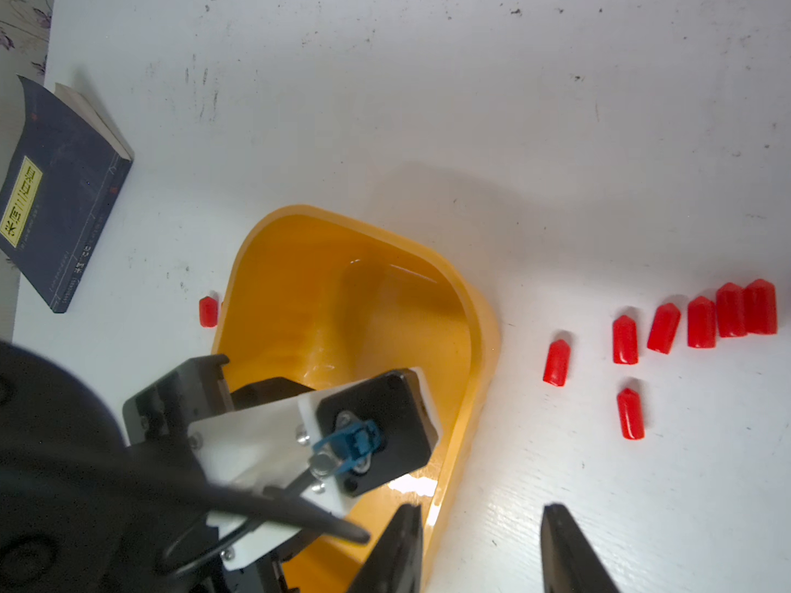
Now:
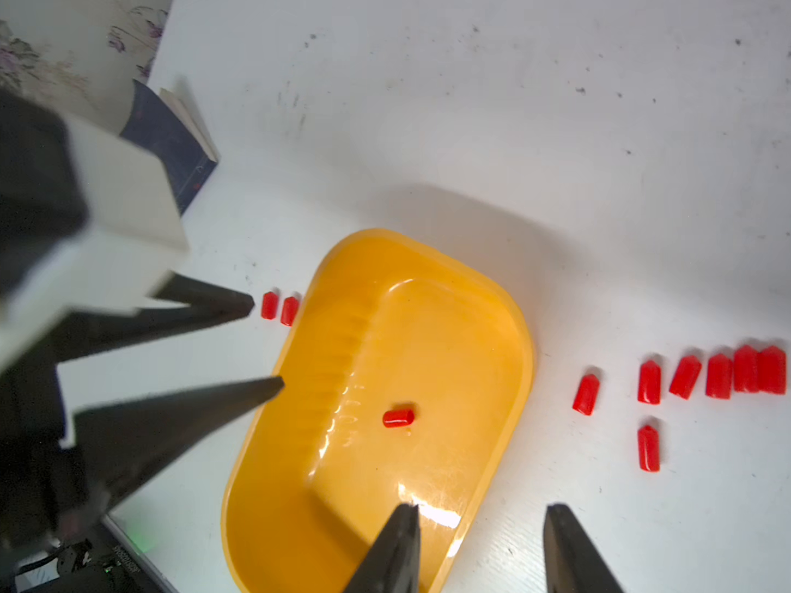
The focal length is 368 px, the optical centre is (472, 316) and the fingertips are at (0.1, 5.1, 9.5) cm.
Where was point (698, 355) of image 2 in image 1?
[676, 302]
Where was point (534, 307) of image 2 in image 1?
[492, 274]
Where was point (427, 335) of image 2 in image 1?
[378, 321]
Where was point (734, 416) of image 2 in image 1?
[722, 365]
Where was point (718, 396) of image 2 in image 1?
[703, 345]
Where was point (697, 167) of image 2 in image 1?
[656, 85]
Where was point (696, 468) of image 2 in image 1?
[686, 429]
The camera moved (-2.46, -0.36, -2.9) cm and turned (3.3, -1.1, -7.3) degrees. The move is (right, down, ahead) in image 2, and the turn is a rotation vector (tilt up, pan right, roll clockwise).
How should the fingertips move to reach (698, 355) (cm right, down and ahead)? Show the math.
In image 1: (676, 302)
Lens distortion: small
Corrected for the turn = (676, 302) rotated by (-3.3, 1.1, 7.3) degrees = (684, 350)
Parallax in x = 684 - 698 = -14 px
Pixels from centre = 684 - 472 = 212 px
Depth = (focal length × move right - pixels from centre × move ahead) / parallax = (368 × (-2.46) - 212 × (-2.9)) / (-14) = (-905.28 - (-614.8)) / (-14) = -290.48 / (-14) = 20.7 cm
Right of the camera = (x - centre x) × depth / focal length = (698 - 472) × 20.7 / 368 = 12.7 cm
Down from the camera = (y - centre y) × depth / focal length = (355 - 316) × 20.7 / 368 = 2.2 cm
From the fingertips = (right, down, depth) - fingertips = (12.7, 2.2, 20.7) - (0.1, 5.1, 9.5) = (12.6, -2.9, 11.2) cm
Would closing now pinch that exact spot? no
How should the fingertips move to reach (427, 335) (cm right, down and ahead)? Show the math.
In image 1: (378, 321)
Lens distortion: small
Corrected for the turn = (378, 321) rotated by (-3.3, 1.1, 7.3) degrees = (384, 331)
Parallax in x = 384 - 427 = -43 px
Pixels from centre = 384 - 472 = -88 px
Depth = (focal length × move right - pixels from centre × move ahead) / parallax = (368 × (-2.46) - (-88) × (-2.9)) / (-43) = (-905.28 - 255.2) / (-43) = -1160.48 / (-43) = 27.0 cm
Right of the camera = (x - centre x) × depth / focal length = (427 - 472) × 27.0 / 368 = -3.3 cm
Down from the camera = (y - centre y) × depth / focal length = (335 - 316) × 27.0 / 368 = 1.4 cm
From the fingertips = (right, down, depth) - fingertips = (-3.3, 1.4, 27.0) - (0.1, 5.1, 9.5) = (-3.4, -3.7, 17.5) cm
Would closing now pinch that exact spot? no
